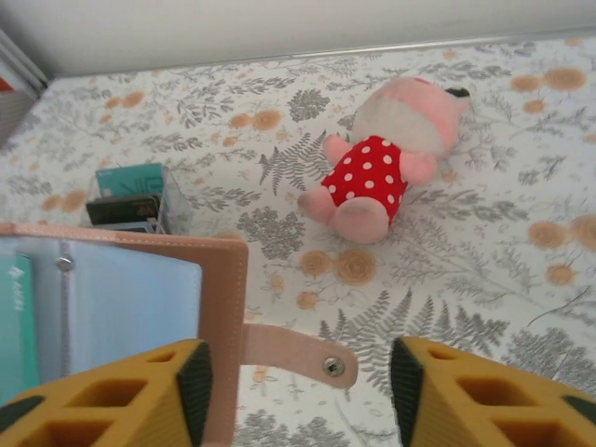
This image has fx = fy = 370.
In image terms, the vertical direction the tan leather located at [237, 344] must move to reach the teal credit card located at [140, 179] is up.
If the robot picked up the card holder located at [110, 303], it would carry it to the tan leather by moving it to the right in the frame.
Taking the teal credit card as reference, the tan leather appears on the right side in the photo.
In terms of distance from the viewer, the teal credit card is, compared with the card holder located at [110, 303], farther.
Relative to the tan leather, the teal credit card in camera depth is farther.
